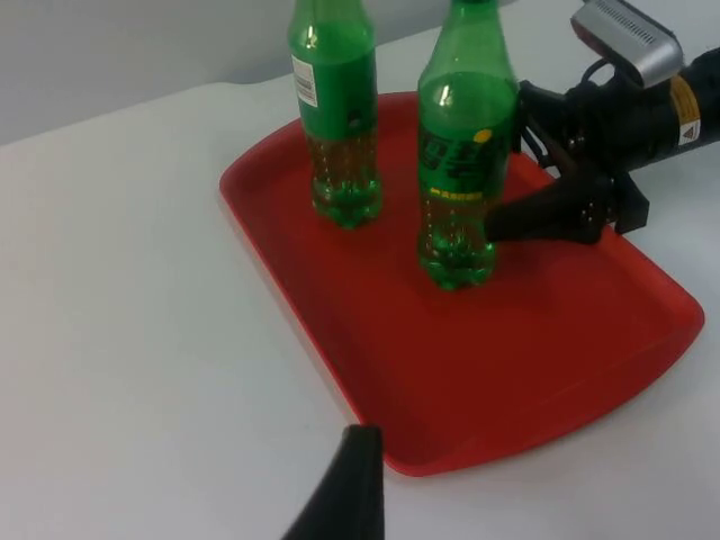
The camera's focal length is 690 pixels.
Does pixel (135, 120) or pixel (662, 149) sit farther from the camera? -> Pixel (135, 120).
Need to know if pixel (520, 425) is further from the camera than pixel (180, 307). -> No.
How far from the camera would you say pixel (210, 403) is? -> ~0.479 m.
